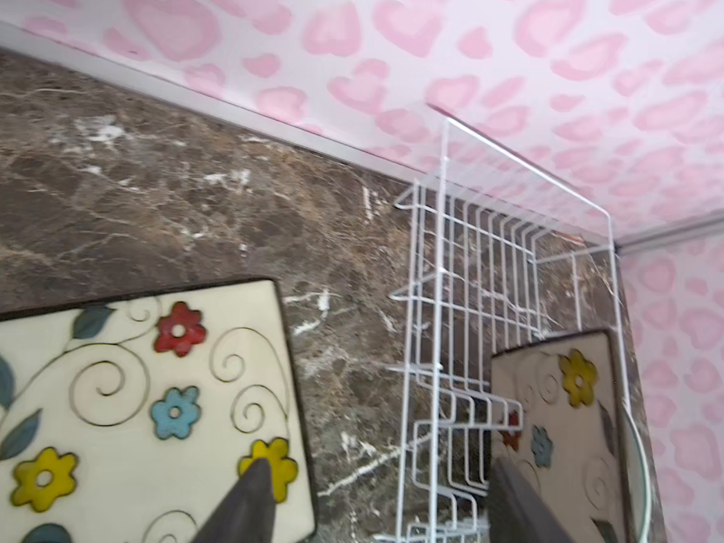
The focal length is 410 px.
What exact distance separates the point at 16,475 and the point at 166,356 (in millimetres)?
99

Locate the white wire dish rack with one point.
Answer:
[493, 262]

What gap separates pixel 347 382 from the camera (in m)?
0.431

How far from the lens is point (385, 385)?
455 mm

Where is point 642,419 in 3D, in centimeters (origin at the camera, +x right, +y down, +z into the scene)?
(52.3, 25.6, 74.9)

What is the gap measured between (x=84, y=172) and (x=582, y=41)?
44.8 cm

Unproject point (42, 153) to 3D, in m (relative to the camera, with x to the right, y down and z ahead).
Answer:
(-0.247, -0.087, 0.325)

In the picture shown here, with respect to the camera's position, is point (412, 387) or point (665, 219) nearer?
point (412, 387)

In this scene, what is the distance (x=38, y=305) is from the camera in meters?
0.306

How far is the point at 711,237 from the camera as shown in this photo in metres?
0.752

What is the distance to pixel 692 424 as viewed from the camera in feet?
2.488

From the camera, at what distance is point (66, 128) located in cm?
33.6

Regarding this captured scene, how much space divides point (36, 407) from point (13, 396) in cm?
1.4

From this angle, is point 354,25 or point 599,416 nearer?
point 599,416

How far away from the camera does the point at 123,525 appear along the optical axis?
0.926 ft

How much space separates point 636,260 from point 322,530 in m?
0.828

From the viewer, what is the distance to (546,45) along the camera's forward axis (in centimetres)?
36.3

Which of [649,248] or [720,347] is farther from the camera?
[649,248]
